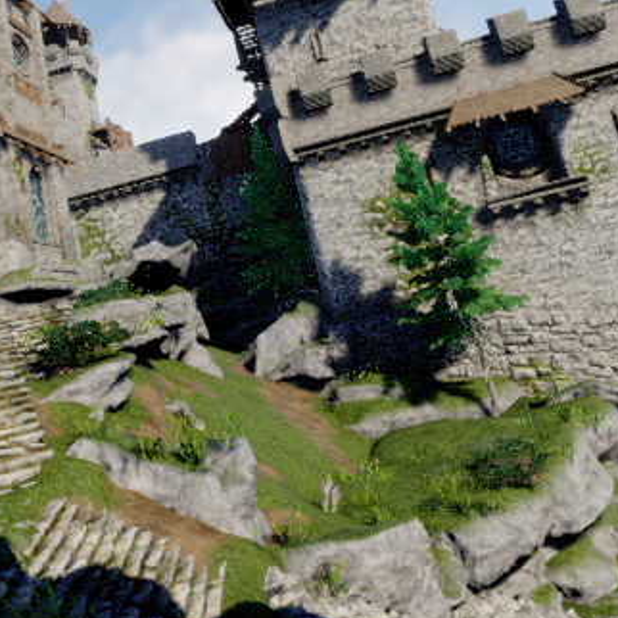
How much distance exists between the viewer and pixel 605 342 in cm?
2627

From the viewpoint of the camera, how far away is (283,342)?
2813 centimetres

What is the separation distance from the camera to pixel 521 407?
2408cm

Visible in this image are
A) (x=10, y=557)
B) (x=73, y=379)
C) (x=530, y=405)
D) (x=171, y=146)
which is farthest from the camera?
(x=171, y=146)

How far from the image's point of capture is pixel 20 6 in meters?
30.4

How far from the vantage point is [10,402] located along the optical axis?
43.3 ft

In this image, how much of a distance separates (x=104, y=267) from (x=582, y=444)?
33685mm

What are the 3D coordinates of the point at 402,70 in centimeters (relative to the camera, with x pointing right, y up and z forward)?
(427, 1102, 2704)

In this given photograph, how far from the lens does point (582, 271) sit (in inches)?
1051

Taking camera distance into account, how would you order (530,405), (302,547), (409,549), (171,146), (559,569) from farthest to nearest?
(171,146) > (530,405) > (559,569) > (409,549) > (302,547)

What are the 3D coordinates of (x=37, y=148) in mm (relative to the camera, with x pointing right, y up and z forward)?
(-13771, 8144, 29148)

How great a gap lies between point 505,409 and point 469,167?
1020 centimetres

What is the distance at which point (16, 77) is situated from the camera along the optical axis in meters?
28.9

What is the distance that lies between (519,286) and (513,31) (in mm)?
11068

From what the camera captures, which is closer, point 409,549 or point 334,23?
point 409,549

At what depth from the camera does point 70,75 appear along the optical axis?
6757 centimetres

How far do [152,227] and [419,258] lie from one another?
24857mm

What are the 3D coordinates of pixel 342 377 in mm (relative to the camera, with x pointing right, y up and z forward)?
(1264, -2494, 25912)

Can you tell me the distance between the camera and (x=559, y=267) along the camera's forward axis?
26.8 metres

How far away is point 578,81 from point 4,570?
88.9ft

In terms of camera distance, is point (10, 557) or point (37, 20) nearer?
point (10, 557)

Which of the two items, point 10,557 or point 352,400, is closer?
point 10,557

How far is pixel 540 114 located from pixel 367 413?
49.0ft
